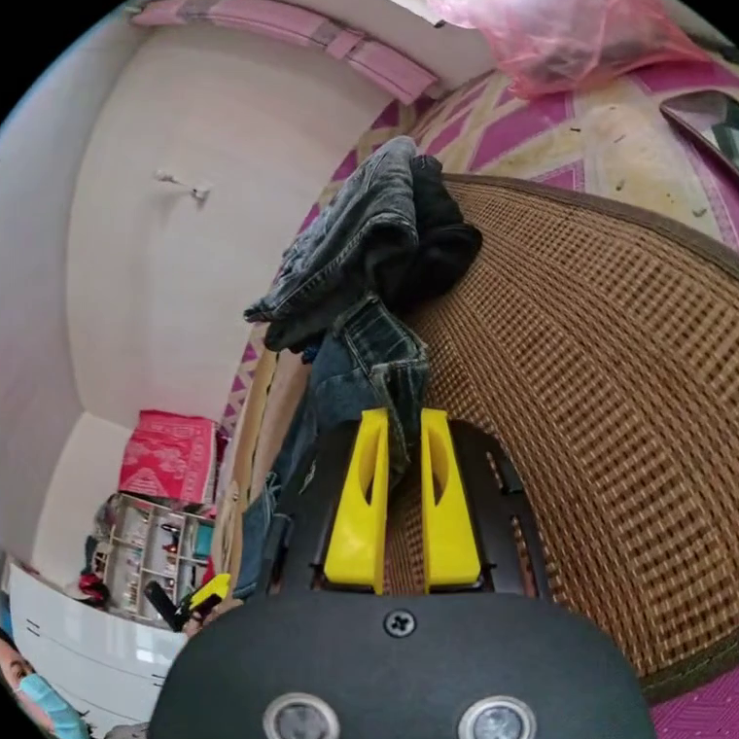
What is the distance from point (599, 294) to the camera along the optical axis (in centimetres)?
12.5

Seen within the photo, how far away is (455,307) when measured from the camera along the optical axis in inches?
9.59

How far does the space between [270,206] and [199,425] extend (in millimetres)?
2239

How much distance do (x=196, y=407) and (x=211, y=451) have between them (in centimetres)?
47.0

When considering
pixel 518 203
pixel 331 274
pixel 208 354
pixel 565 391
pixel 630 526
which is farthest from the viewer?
pixel 208 354

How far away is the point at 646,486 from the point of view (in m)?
0.070

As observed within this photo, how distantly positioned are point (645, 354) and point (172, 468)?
10.407 ft

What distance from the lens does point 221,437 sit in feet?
9.107

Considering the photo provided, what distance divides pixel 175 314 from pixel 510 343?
245.1 centimetres

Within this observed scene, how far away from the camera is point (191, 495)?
7.210 ft

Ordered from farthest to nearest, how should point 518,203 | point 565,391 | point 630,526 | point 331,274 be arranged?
1. point 331,274
2. point 518,203
3. point 565,391
4. point 630,526

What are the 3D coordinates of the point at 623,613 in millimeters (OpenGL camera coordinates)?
(102, -96, -49)

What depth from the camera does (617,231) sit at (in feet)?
0.405

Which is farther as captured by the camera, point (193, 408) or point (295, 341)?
point (193, 408)

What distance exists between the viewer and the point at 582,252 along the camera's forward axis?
0.472 feet

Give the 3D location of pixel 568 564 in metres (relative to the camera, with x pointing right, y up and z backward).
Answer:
(0.089, -0.087, -0.083)

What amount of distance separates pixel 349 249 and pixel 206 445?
2950 millimetres

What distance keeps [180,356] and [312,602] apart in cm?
272.6

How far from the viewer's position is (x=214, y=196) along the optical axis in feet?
4.825

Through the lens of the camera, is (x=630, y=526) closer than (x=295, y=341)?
Yes

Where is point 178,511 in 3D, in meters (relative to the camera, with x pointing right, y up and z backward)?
(-2.036, -1.348, -2.254)

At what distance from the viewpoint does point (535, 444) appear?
0.420 feet

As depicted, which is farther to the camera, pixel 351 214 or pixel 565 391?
pixel 351 214
